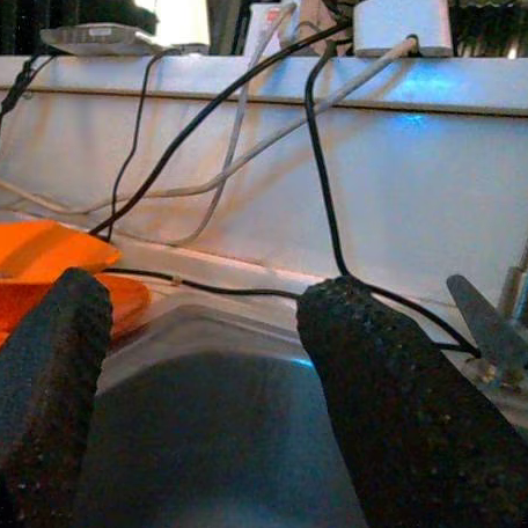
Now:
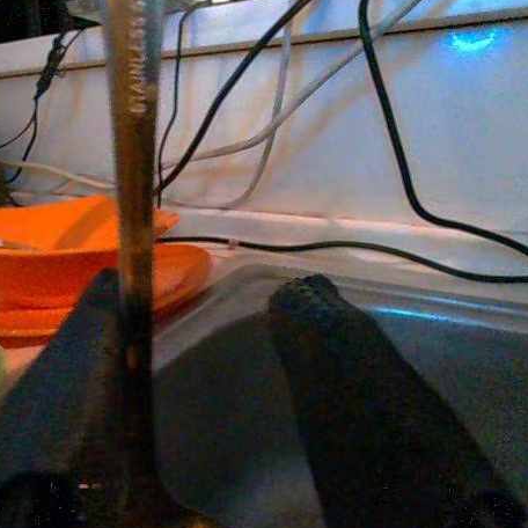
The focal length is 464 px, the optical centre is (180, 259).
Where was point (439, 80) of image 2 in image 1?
[375, 155]
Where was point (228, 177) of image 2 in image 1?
[179, 217]
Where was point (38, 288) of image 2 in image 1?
out of view
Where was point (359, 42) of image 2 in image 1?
[306, 112]
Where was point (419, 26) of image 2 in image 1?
[362, 104]
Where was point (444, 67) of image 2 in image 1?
[380, 144]
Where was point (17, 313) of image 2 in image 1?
out of view
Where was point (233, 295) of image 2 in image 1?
[167, 335]
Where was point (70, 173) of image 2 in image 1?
[26, 192]
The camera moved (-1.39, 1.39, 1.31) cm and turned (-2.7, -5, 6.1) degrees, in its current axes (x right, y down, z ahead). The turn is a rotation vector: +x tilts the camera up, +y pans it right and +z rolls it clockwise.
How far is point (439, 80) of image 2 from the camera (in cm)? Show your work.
Same point in image 1: (375, 155)
Lens distortion: small
Corrected for the turn = (375, 155) rotated by (2.7, 5, -6.1) degrees = (413, 103)
Disparity in x = 413 − 439 = -26 px
Pixels from centre = 413 − 180 = 233 px
Depth = (focal length × move right − pixels from centre × move ahead) ÷ disparity = (464 × (-1.39) − 233 × 1.31) ÷ (-26) = (-644.96 − 305.23) ÷ (-26) = -950.19 ÷ (-26) = 36.5 cm
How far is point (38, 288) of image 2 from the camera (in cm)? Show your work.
Same point in image 1: out of view, so can't triangulate
Estimated depth ≈ 30.8 cm
